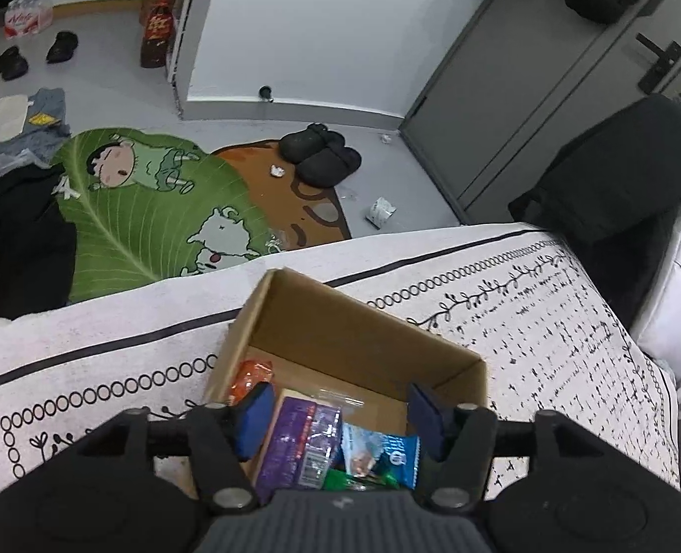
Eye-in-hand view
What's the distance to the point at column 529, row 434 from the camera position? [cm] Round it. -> approx. 8cm
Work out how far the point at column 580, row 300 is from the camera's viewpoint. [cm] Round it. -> approx. 48cm
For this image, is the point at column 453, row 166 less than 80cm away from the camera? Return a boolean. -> false
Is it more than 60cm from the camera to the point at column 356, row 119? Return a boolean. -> true
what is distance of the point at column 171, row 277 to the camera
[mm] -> approx. 749mm
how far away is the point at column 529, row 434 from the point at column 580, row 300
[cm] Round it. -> approx. 51cm
